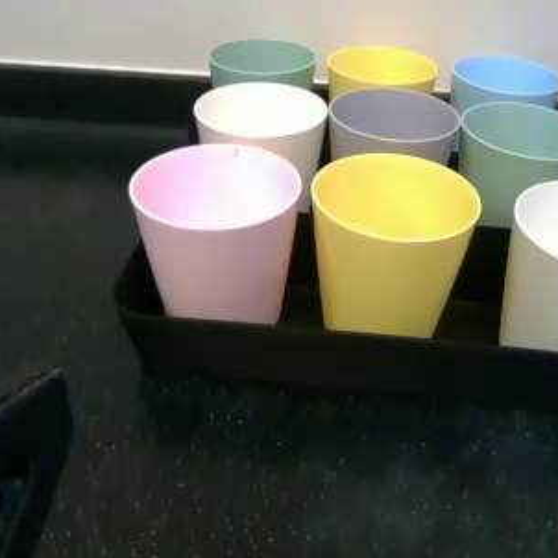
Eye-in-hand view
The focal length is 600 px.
**Can I get the width of the pink cup near (x=215, y=191)?**
Just about 2.6 inches.

**depth of the pink cup near (x=215, y=191)**
11.6 inches.

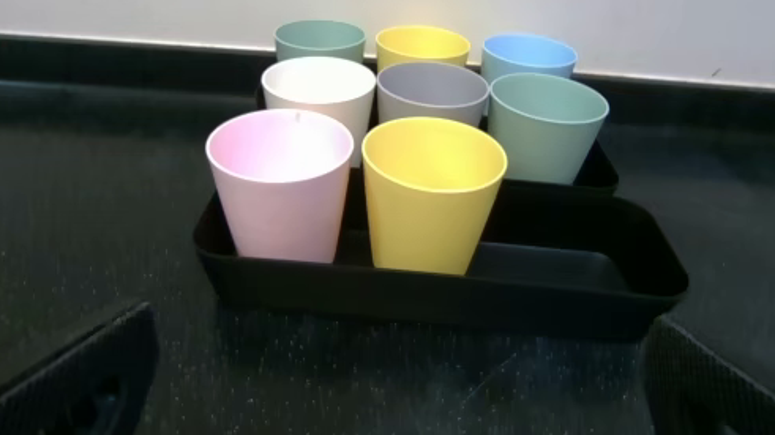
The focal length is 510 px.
**Can I get the width of the green cup near (x=557, y=98)?**
Just about 2.7 inches.

**depth of the black tray near (x=578, y=275)**
12.9 inches.

